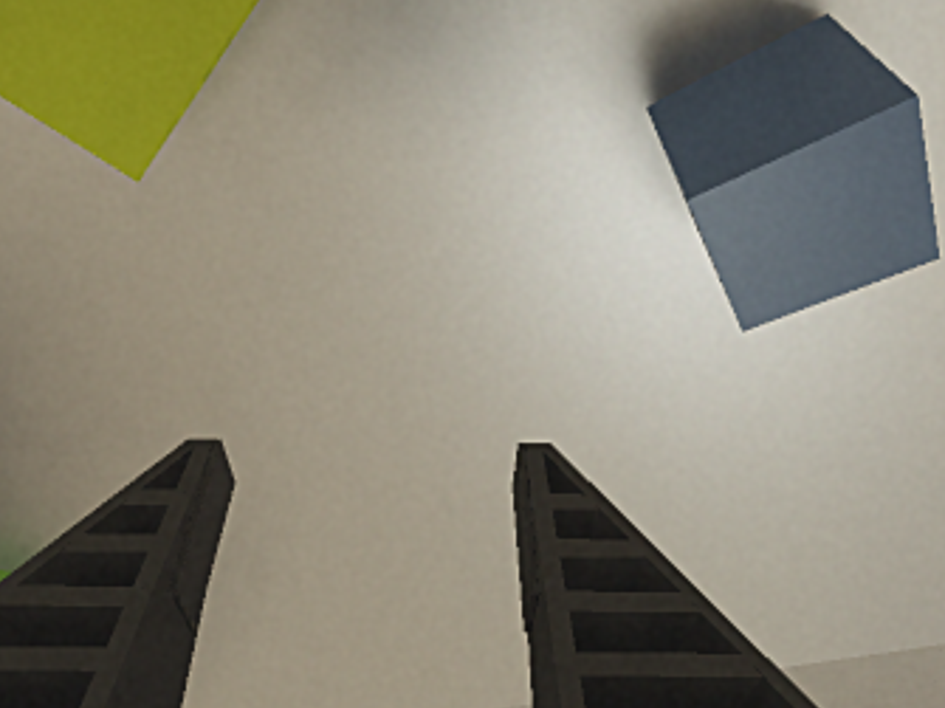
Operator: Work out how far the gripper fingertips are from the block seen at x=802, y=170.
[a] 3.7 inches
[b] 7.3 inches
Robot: [a] 3.7 inches
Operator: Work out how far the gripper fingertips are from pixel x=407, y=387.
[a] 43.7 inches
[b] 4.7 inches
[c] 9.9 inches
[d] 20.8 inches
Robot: [b] 4.7 inches
